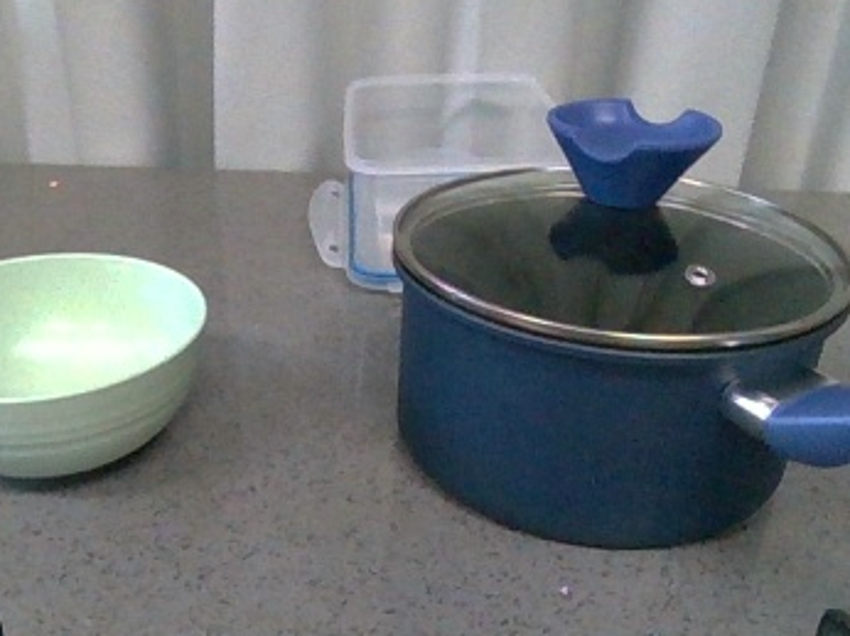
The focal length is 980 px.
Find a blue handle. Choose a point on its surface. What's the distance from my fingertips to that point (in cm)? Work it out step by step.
Where the fingertips would meet: at (384, 634), depth ≈ 10.0 cm
Blue handle: at (627, 158), depth ≈ 33.5 cm
Ahead = object depth - fingertip depth = 33.5 - 10.0 = 23.5 cm
Right of the fingertips ≈ 10.2 cm
Down from the fingertips ≈ -11.1 cm
Straight-line distance = sqrt(ahead^2 + right^2 + down^2) = sqrt(23.5^2 + 10.2^2 + (-11.1)^2) = 27.9 cm
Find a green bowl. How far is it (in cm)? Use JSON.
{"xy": [38, 367], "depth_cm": 44.1}
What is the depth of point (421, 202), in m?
0.406
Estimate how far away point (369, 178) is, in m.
0.527
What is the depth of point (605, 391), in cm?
31.6
